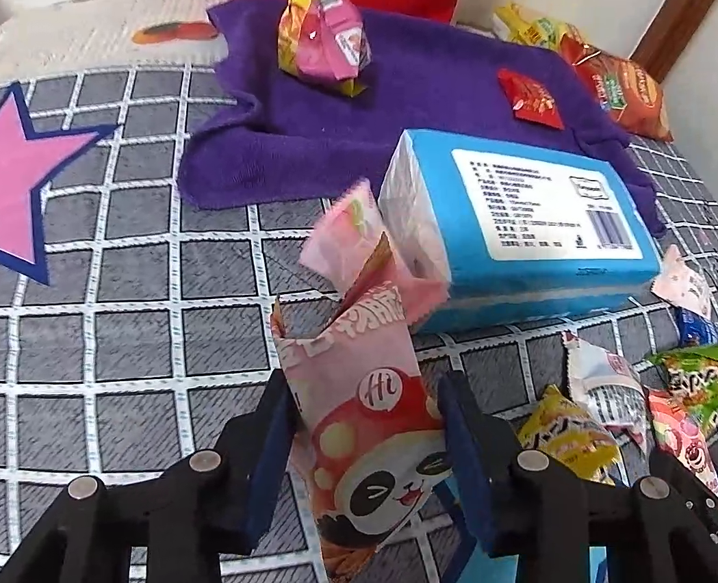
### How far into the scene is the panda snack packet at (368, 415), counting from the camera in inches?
4.0 inches.

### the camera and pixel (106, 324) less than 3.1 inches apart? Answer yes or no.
No.

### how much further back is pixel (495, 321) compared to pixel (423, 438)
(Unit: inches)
4.2 inches.

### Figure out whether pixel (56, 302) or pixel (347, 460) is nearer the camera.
Pixel (347, 460).

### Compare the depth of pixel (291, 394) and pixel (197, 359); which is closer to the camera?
Pixel (291, 394).

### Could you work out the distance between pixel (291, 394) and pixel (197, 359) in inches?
3.3 inches.

